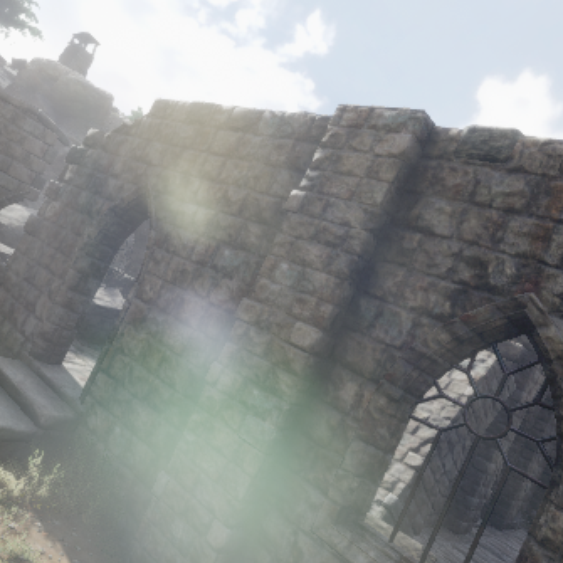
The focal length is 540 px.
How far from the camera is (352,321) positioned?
700 centimetres

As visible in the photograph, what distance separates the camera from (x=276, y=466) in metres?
6.92

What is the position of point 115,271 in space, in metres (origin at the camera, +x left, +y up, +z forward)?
(5.34, 0.34, 16.49)

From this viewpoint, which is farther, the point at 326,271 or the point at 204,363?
the point at 204,363

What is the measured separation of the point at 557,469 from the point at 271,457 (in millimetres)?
2969

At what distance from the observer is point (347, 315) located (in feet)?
23.2

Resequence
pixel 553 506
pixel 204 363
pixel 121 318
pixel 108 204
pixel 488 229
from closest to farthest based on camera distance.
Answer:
pixel 553 506, pixel 488 229, pixel 204 363, pixel 121 318, pixel 108 204

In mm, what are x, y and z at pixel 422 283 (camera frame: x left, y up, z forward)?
(-1598, -3, 6685)

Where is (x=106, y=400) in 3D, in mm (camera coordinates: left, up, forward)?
(2987, -2011, 8823)

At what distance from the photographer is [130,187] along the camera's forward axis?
33.7 ft

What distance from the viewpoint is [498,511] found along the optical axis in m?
18.6

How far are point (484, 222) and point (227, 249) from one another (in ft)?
12.1

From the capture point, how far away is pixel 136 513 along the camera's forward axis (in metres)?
7.80

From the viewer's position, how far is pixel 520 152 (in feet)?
21.6

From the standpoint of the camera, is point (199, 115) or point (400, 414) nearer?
point (400, 414)

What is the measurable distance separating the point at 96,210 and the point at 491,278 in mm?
7580

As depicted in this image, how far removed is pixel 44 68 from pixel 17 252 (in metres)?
26.8

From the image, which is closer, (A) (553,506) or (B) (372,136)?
(A) (553,506)

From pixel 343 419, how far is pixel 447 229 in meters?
2.57

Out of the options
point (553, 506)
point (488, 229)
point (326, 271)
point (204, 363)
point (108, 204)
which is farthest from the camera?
point (108, 204)

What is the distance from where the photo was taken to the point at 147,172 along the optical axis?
1013cm

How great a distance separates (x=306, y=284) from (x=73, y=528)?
4.75 meters

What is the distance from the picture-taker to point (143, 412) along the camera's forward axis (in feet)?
27.3
